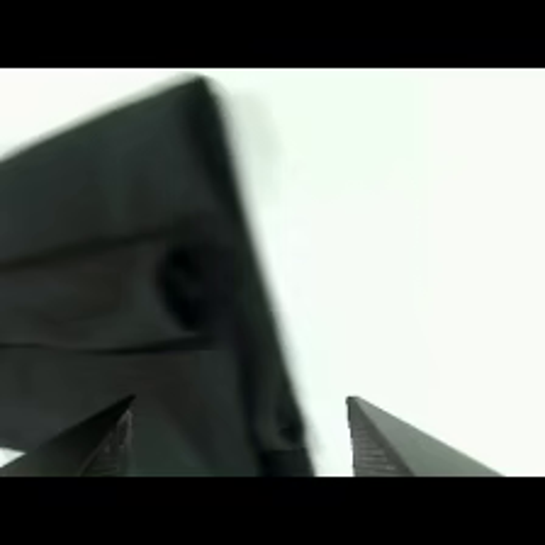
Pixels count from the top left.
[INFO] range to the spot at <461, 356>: 19.2 cm.
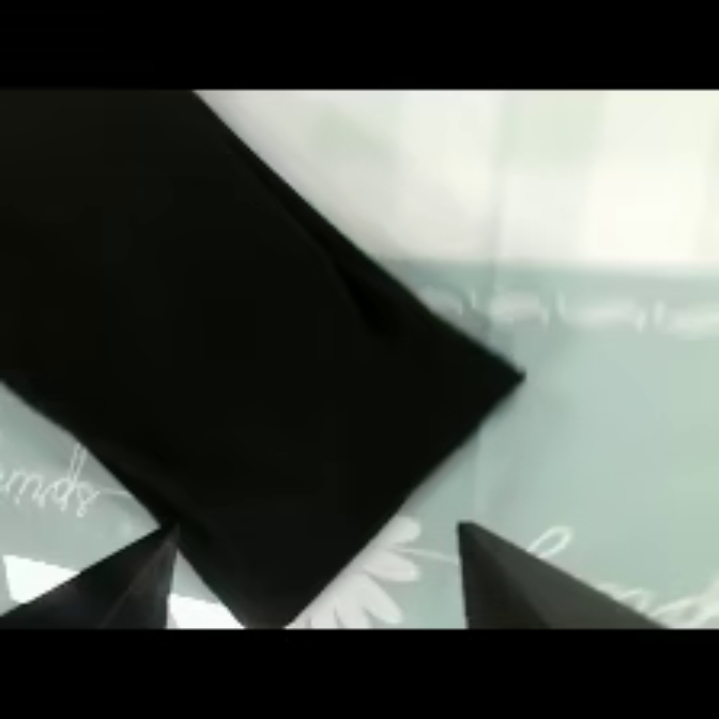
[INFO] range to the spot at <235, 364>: 33.8 cm.
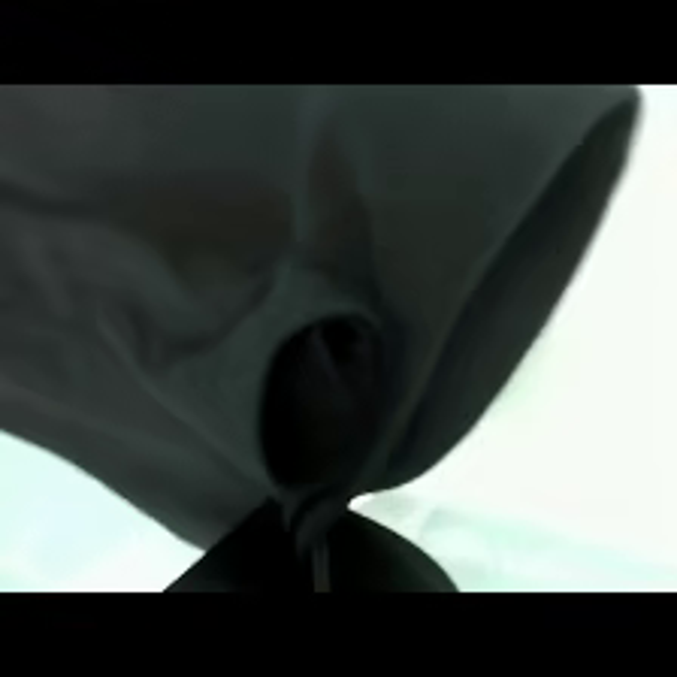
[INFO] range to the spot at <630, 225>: 17.9 cm.
